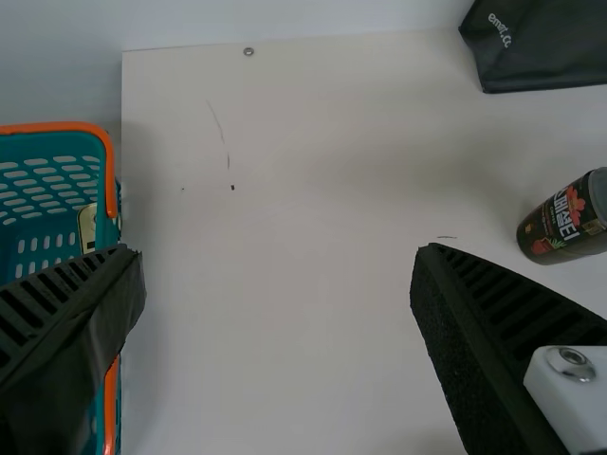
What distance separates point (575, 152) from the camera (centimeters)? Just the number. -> 48.9
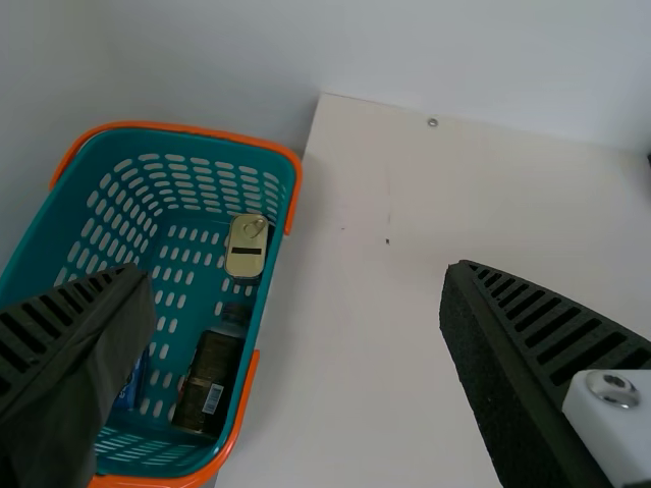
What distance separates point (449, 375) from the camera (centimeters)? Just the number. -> 42.6
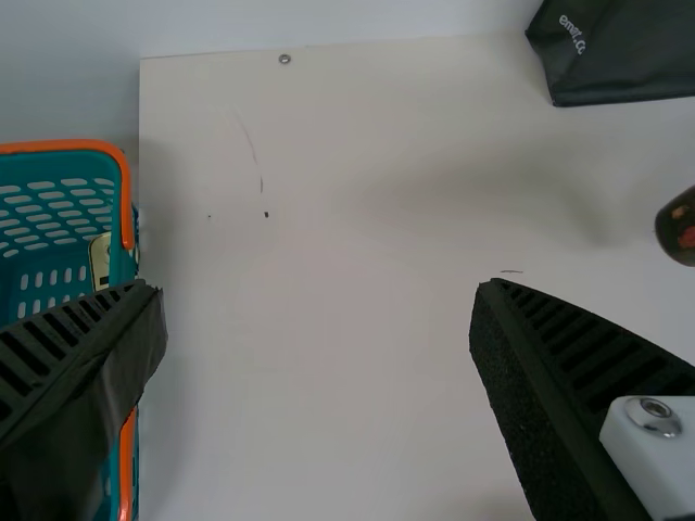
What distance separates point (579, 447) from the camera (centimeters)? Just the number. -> 6.5
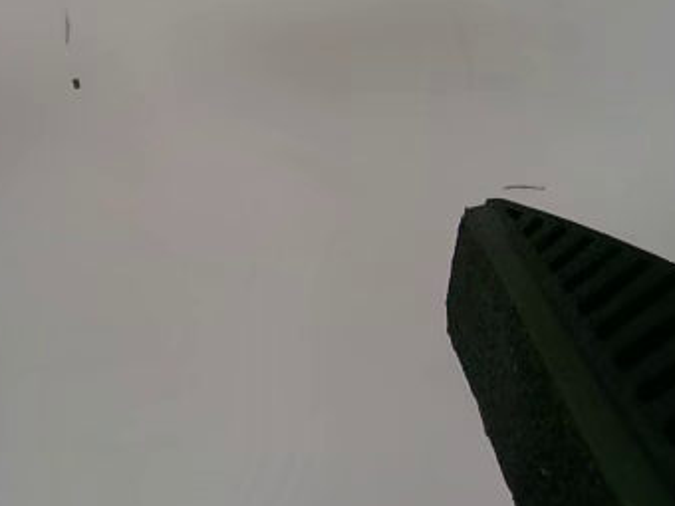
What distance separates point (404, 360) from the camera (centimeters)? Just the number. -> 41.3
